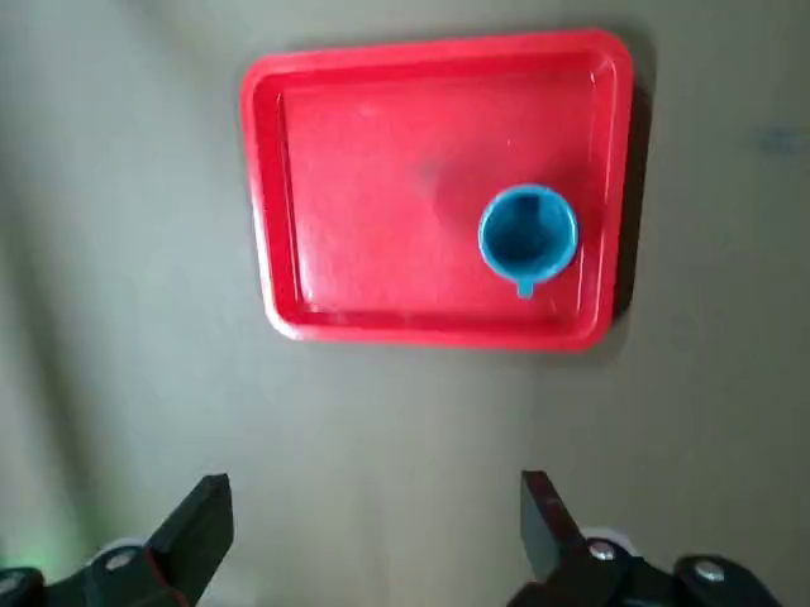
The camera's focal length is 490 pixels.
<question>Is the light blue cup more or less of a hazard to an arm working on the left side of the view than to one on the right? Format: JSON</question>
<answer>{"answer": "less"}</answer>
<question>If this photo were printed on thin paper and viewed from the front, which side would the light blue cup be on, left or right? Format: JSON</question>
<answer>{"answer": "right"}</answer>
